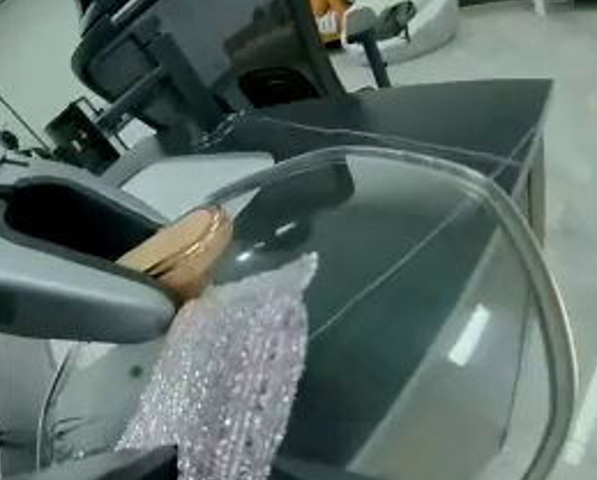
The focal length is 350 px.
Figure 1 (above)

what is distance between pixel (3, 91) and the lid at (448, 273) 177.2 inches
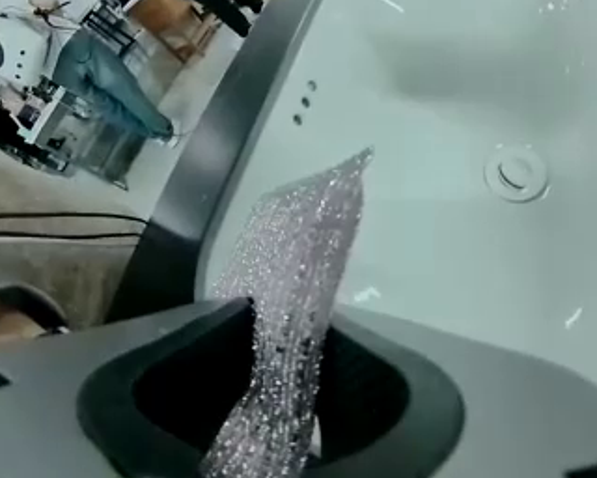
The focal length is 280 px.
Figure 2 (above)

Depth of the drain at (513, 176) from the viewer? 9.2 inches
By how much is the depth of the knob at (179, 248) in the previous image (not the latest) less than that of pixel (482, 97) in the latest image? 4.6 inches
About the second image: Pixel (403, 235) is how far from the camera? 10.3 inches
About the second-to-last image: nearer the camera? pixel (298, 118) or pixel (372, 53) pixel (298, 118)
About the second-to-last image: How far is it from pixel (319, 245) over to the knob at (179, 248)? 3.8 inches
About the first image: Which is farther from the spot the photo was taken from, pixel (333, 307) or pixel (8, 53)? pixel (8, 53)
